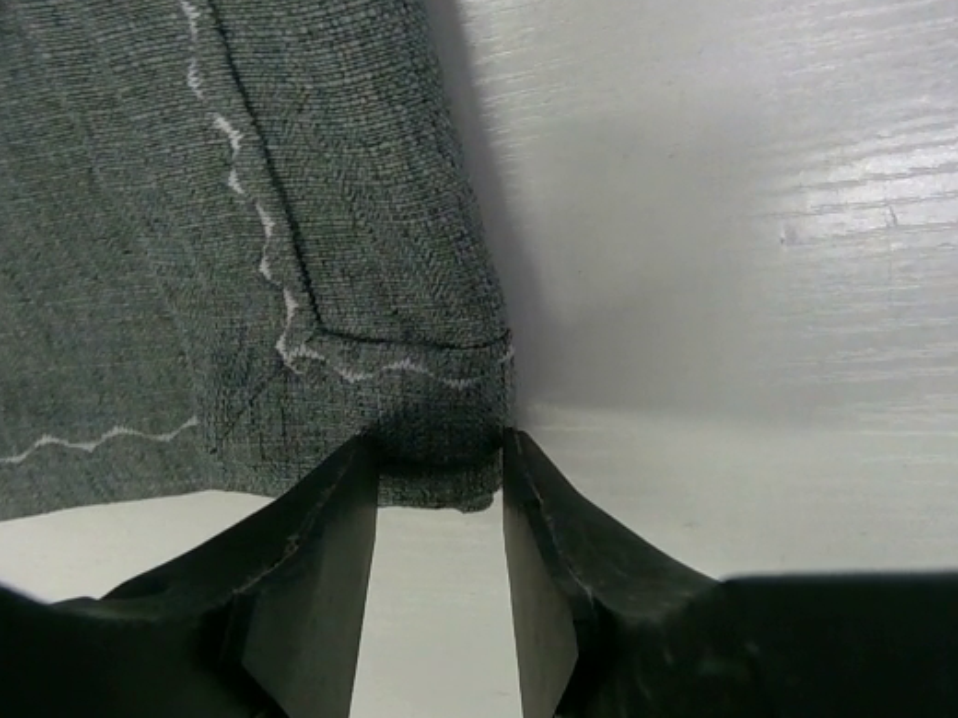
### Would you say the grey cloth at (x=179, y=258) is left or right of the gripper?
Left.

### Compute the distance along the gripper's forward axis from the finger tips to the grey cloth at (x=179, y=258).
36 mm.

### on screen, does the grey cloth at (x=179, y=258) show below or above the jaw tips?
Above.

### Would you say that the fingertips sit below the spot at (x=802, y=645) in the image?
No.

